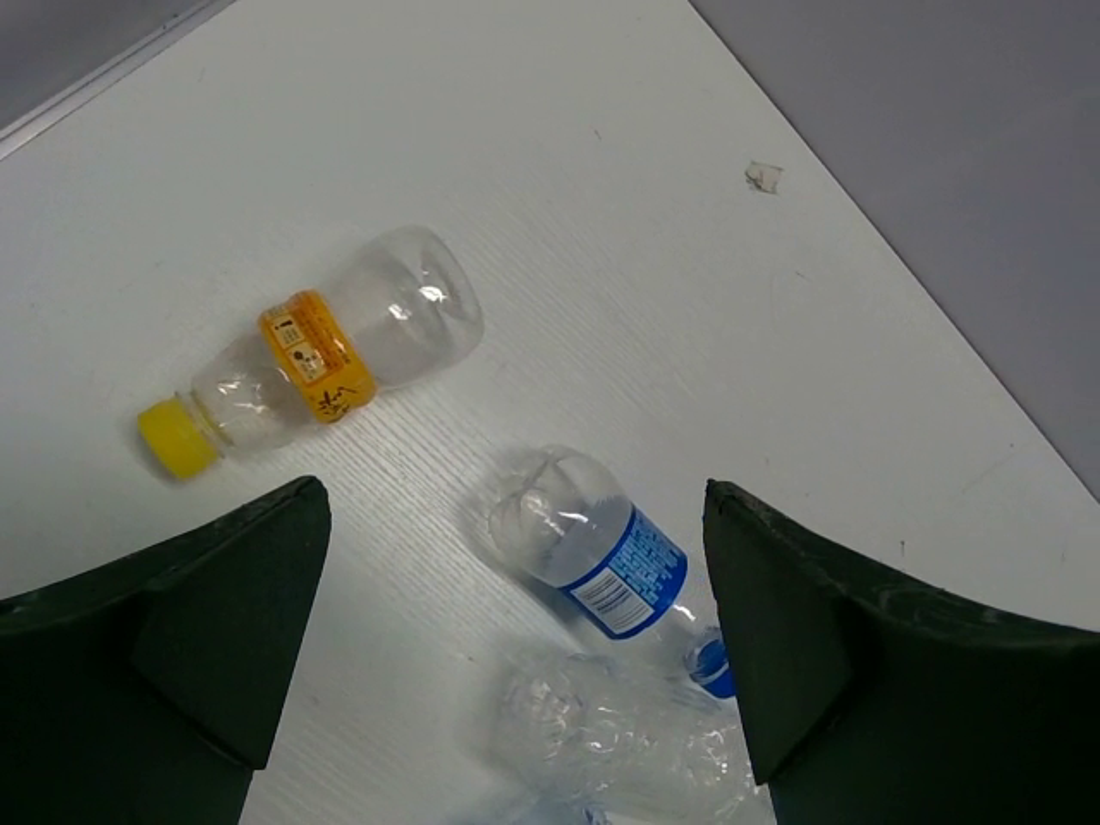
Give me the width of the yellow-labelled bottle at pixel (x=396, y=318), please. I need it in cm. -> 5.3 cm
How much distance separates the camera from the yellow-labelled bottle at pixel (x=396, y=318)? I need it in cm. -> 28.9 cm
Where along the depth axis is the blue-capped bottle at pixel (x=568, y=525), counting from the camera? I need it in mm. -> 309 mm
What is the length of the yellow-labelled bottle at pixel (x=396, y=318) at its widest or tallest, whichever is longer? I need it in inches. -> 5.7 in
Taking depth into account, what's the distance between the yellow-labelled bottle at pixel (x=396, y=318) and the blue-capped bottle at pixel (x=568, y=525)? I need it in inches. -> 4.7 in
